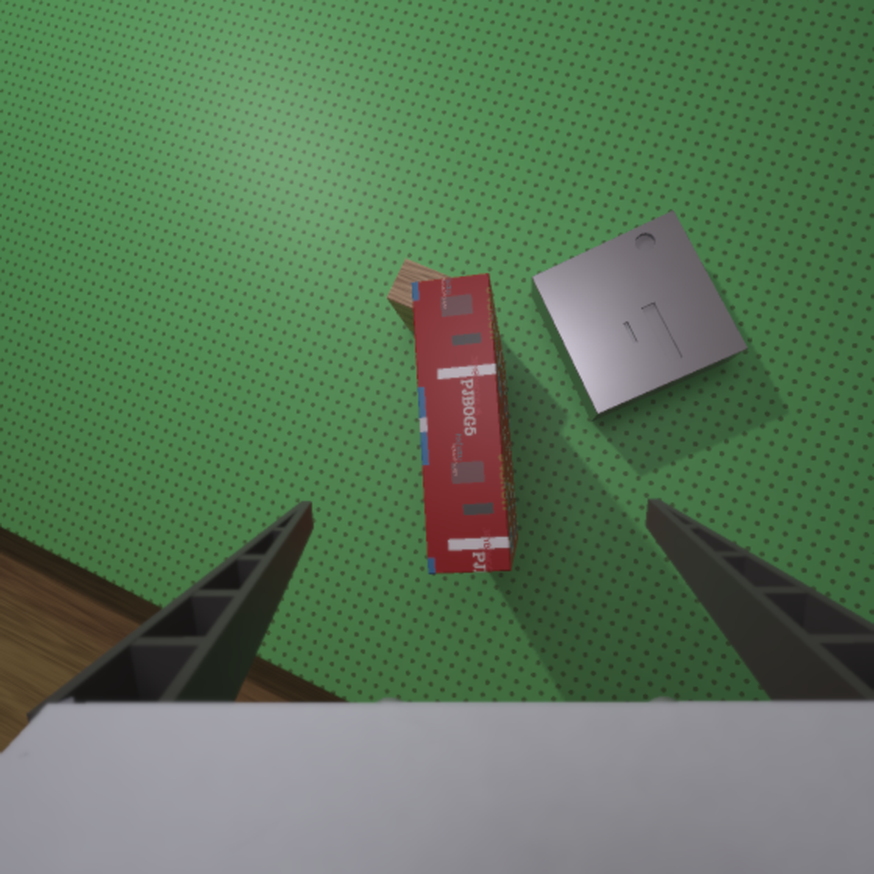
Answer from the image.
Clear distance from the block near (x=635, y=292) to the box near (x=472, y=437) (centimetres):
5.4 cm
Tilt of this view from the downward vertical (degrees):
11°
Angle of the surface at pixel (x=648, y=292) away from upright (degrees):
90°
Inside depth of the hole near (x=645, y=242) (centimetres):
0.5 cm
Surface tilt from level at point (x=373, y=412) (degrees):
0°
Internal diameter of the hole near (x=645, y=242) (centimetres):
1.8 cm
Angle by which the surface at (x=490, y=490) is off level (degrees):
0°
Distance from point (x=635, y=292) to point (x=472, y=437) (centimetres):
27.9 cm
